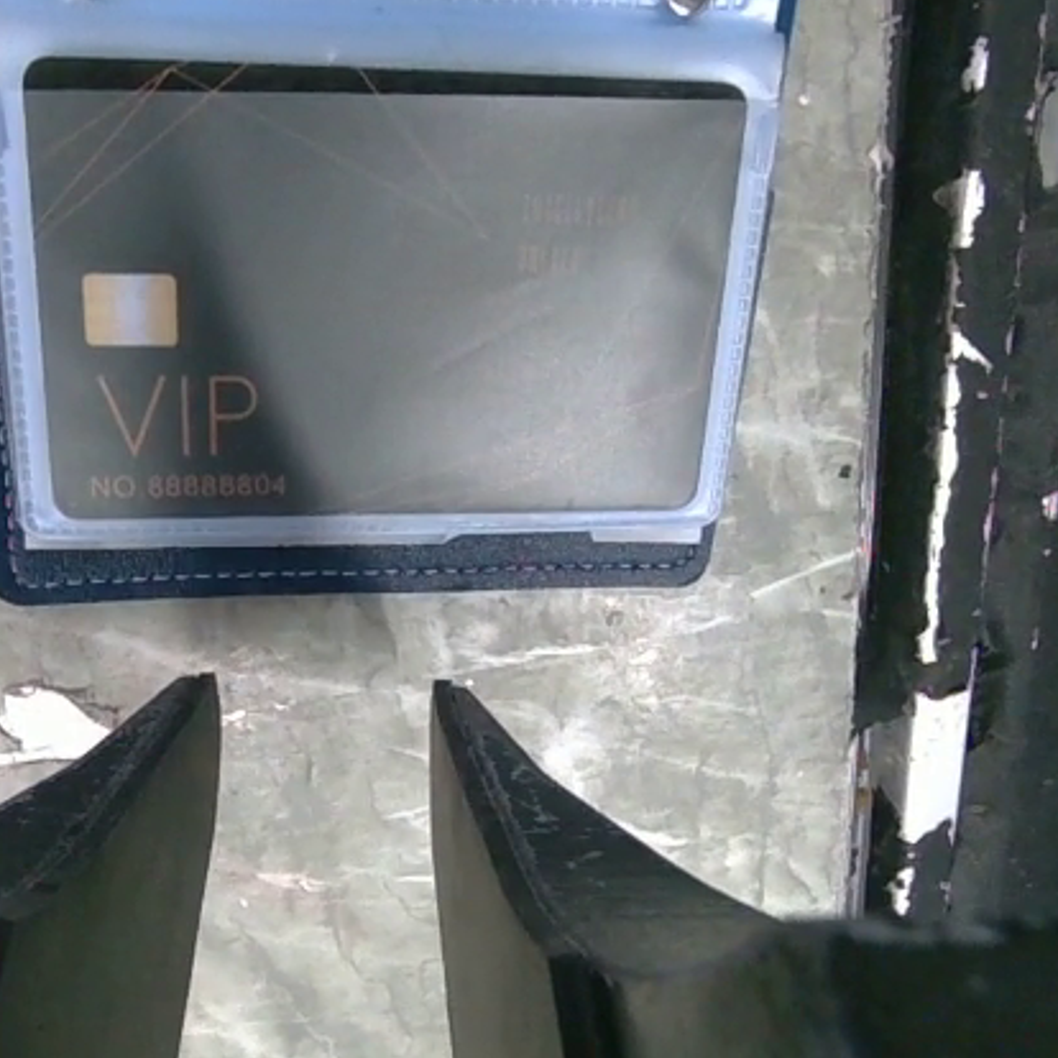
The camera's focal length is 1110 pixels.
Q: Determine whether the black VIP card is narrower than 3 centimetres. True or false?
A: False.
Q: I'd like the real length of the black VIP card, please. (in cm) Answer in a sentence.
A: The estimated length of the black VIP card is 8.5 centimetres.
